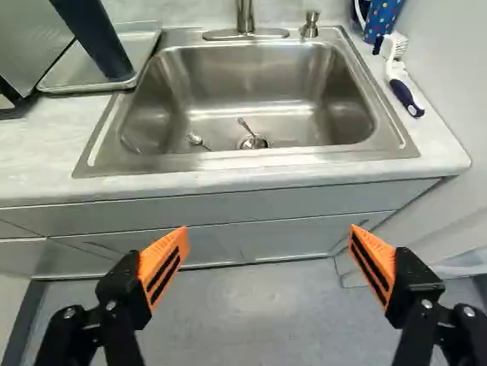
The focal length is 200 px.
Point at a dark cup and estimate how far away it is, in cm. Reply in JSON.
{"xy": [77, 2], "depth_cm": 35.7}
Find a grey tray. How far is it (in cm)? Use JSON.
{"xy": [75, 73], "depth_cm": 50.9}
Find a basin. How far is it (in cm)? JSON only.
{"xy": [307, 97], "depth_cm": 71.7}
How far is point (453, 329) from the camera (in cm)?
9.9
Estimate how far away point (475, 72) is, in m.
0.350
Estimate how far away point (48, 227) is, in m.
0.426
